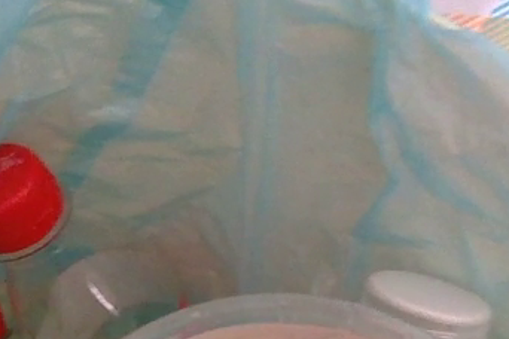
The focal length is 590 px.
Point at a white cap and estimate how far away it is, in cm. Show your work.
Location: (430, 305)
Edges: (376, 274), (486, 335)
Size in the image = sqrt((486 - 376)^2 + (335 - 274)^2) = 126 px
True size ≈ 3.8 cm
Distance = focal length * true size / size in the image = 590 * 3.8 / 126 = 17.8 cm
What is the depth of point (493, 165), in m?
0.155
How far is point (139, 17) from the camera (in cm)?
13.6
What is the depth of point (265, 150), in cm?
18.1
